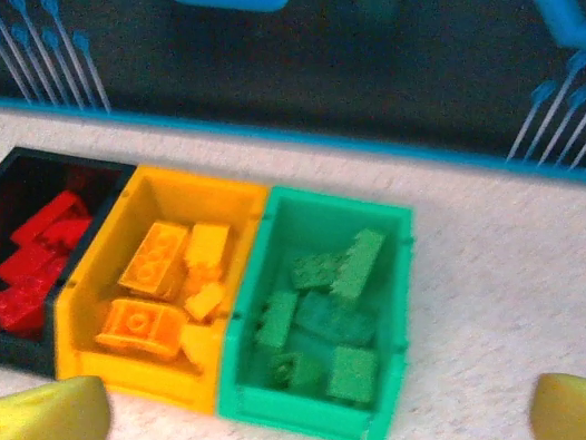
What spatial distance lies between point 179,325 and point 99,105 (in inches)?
14.04

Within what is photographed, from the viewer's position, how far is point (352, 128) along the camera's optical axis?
1.708 feet

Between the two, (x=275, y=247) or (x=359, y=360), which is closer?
(x=359, y=360)

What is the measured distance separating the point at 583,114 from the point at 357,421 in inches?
15.56

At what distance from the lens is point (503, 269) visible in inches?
16.14

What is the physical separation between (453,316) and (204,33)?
377mm

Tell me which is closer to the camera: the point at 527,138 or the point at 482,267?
the point at 482,267

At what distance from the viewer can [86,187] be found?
0.420 metres

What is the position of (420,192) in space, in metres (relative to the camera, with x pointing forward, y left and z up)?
(0.472, -0.139, 0.030)

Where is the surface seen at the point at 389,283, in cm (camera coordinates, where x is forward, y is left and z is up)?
(34.7, -7.8, -5.1)

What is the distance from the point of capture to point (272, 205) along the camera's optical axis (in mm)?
360

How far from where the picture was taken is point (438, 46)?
0.425 metres

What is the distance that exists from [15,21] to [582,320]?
65.9 centimetres

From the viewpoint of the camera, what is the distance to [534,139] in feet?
1.584

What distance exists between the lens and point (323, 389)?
333mm

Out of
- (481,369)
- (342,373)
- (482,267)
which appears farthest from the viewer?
(482,267)

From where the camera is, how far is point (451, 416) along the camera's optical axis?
33.0 centimetres

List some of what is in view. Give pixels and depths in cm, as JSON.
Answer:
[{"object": "green bin", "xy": [311, 413], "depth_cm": 29.6}]
